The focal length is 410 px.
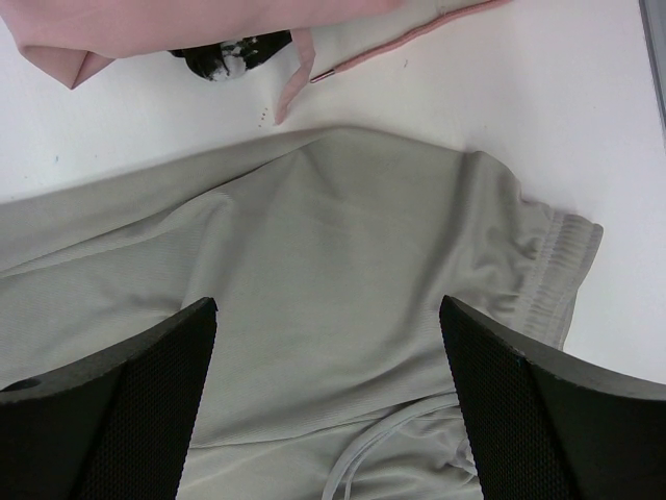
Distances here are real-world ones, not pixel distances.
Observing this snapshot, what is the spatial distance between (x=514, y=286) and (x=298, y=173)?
17.3 cm

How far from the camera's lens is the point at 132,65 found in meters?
0.266

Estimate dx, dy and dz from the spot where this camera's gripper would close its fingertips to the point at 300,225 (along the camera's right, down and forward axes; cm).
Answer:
(-1.9, -3.8, 13.4)

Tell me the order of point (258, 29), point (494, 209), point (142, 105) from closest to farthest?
point (258, 29) < point (142, 105) < point (494, 209)

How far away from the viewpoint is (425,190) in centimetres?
28.9

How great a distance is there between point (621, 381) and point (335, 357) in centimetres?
22.7

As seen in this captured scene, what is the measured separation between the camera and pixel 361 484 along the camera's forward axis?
294 mm

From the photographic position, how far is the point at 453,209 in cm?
29.2

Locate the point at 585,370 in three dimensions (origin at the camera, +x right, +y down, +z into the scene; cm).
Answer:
(5.2, 2.5, 8.3)

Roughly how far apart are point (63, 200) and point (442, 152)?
0.259 meters

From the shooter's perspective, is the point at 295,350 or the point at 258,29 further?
the point at 295,350

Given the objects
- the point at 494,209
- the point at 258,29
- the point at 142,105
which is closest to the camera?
the point at 258,29

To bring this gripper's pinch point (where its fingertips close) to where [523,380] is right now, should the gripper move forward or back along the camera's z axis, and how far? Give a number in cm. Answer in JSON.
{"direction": "back", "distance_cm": 6.2}

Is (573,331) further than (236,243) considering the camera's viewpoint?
Yes

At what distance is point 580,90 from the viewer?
29.8 cm

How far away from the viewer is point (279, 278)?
284 millimetres

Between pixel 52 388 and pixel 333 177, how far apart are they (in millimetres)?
229

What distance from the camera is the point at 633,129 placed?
30.4 cm

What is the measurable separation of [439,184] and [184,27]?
0.197 m

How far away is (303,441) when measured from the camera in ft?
0.940

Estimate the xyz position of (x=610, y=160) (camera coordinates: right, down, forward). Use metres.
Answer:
(0.211, -0.068, 0.304)

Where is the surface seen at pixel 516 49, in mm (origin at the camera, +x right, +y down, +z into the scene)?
(134, -146, 291)

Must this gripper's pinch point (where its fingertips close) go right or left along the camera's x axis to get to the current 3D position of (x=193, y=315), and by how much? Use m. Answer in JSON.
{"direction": "left", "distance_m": 0.041}

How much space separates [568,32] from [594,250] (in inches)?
6.30

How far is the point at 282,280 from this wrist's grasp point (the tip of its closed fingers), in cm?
13.9

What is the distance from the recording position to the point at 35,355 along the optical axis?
27.0 cm
